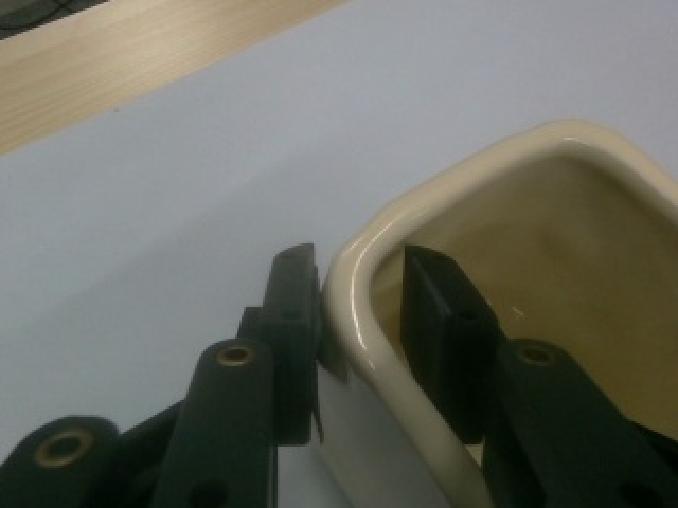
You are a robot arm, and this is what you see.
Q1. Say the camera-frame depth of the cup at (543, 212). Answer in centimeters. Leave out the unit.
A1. 10.2

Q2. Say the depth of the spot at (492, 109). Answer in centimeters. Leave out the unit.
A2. 25.8

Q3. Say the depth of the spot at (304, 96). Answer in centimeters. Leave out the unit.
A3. 24.2

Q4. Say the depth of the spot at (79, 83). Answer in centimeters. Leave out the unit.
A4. 25.0

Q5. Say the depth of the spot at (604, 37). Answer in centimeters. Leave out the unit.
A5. 30.4

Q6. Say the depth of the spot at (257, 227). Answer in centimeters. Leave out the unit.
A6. 20.3

